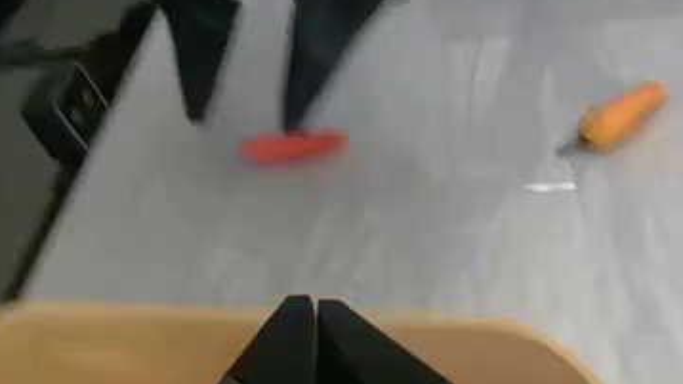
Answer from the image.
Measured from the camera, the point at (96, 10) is 236.2 cm away.
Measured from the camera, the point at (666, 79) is 33.8 cm away.
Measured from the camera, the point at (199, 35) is 31.4 cm away.
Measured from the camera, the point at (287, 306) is 9.9 cm away.
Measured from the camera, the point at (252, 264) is 29.9 cm away.
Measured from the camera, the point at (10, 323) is 19.4 cm away.
